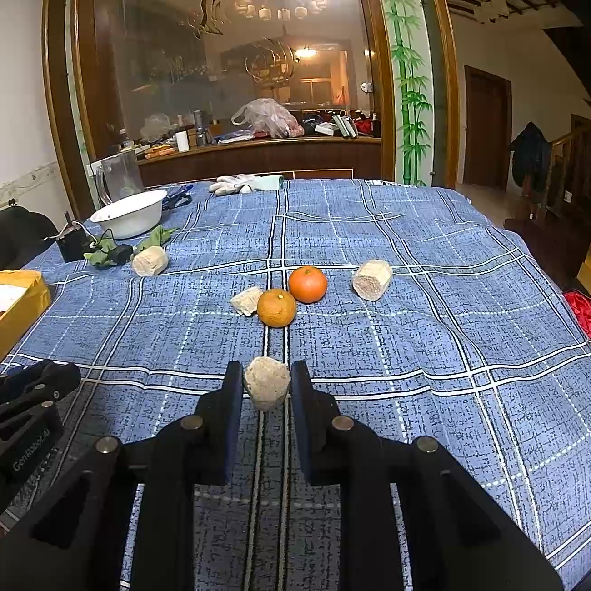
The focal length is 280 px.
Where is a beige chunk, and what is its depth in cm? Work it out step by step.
Position in the image: (247, 299)
Endpoints: (235, 310), (263, 293)
Size in pixels = sqrt((263 - 235)^2 + (310 - 293)^2) = 33 px
Actual size ≈ 2.8 cm
Depth = focal length * actual size / size in pixels = 280 * 2.8 / 33 = 23.8 cm
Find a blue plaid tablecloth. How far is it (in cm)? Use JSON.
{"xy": [426, 328], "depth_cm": 20.2}
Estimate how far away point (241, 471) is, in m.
0.14
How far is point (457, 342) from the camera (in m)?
0.18
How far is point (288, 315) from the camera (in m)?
0.22
